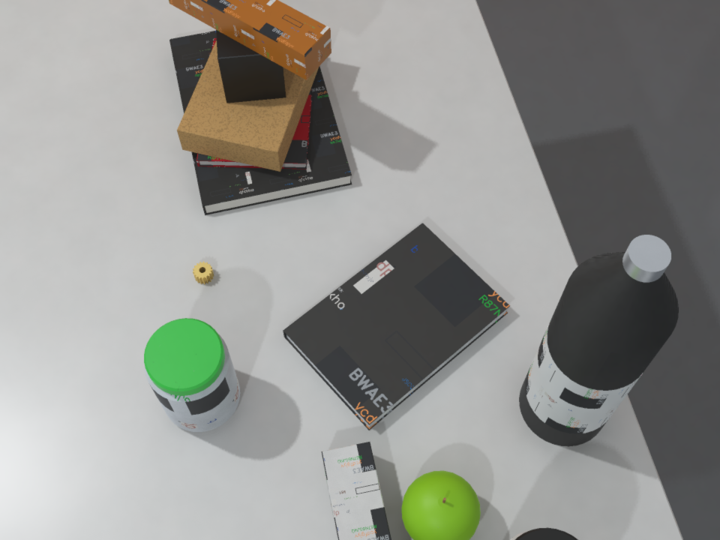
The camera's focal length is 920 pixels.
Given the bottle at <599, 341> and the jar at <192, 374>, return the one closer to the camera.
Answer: the bottle
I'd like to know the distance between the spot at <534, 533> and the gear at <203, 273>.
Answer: about 44.3 cm
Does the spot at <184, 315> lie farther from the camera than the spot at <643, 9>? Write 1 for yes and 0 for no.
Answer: 0
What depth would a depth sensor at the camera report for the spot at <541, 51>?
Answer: about 209.8 cm
